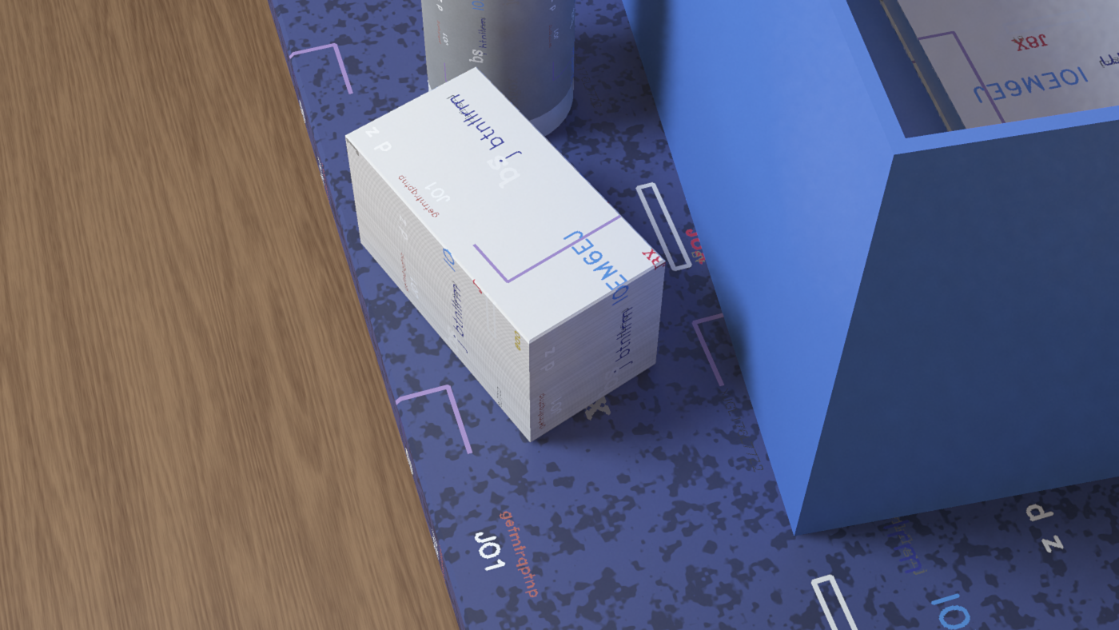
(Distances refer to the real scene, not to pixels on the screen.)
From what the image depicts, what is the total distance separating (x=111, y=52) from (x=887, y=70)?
148.2cm

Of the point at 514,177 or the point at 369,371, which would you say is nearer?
the point at 514,177

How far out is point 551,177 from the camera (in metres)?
0.638

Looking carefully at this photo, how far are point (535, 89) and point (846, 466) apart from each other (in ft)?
0.738

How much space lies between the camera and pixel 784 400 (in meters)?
0.609

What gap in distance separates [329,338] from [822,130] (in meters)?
1.341

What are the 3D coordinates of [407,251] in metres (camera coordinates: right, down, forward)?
(-0.060, -0.025, 0.659)

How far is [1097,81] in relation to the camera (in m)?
0.739

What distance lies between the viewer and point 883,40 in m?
0.775

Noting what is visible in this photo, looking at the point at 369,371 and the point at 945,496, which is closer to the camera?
the point at 945,496

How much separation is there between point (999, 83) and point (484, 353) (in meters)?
0.271

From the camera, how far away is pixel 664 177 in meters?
0.730

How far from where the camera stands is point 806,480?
597mm

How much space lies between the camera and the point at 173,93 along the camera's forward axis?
2.011 metres

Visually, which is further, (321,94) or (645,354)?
(321,94)

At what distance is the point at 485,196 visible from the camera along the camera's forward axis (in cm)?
63.3

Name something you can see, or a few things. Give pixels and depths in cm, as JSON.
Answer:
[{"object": "box", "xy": [507, 251], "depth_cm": 61.7}]

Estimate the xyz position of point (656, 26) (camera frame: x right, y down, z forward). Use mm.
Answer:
(42, -126, 725)
